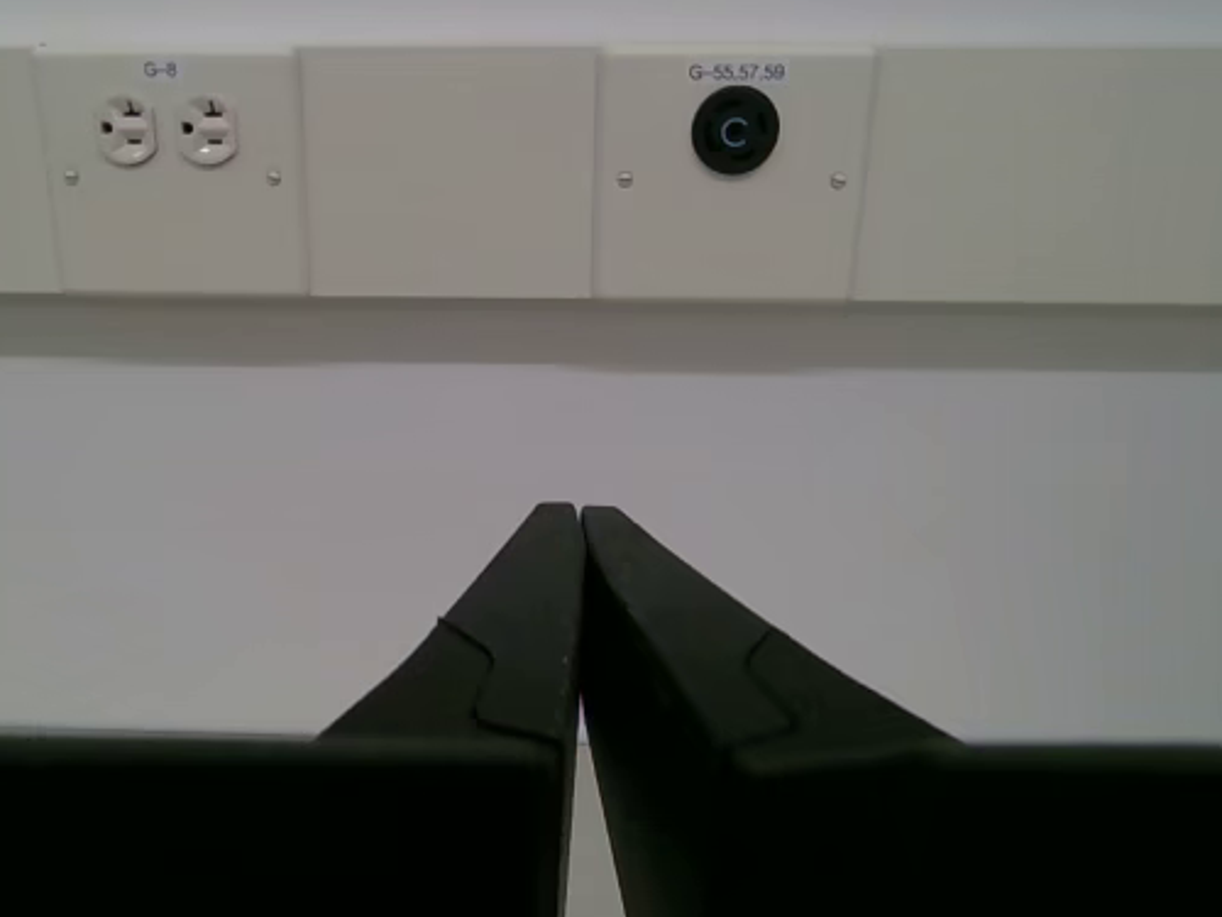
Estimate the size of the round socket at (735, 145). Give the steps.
Real size: about 3.8 cm
Endpoints: (735, 89), (735, 177)
Size in pixels = 177 - 89 = 88 px
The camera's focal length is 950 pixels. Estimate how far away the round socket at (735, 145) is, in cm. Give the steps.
Depth = focal length * real size / size in pixels = 950 * 3.8 / 88 = 41.0 cm
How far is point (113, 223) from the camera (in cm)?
43.5
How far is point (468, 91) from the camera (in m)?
0.416
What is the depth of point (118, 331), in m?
0.489
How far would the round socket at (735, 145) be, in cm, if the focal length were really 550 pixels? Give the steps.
Depth = focal length * real size / size in pixels = 550 * 3.8 / 88 = 23.8 cm
